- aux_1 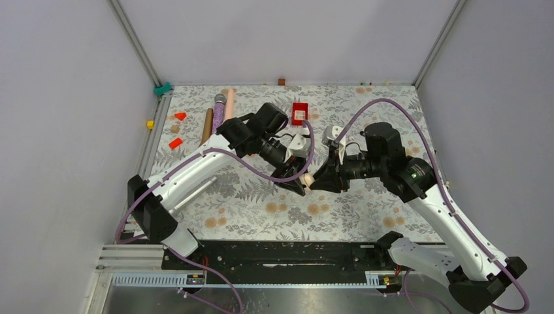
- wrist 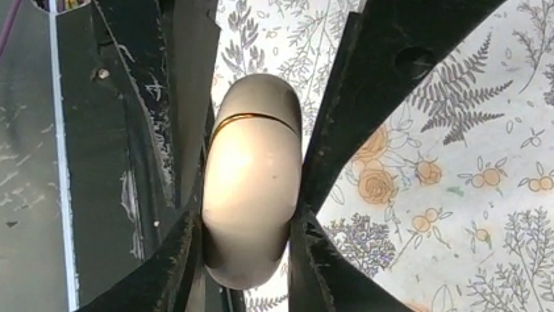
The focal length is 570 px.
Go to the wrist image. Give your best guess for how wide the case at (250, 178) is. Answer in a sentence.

Side to side, the width of the case at (250, 178) is about 2.2 centimeters.

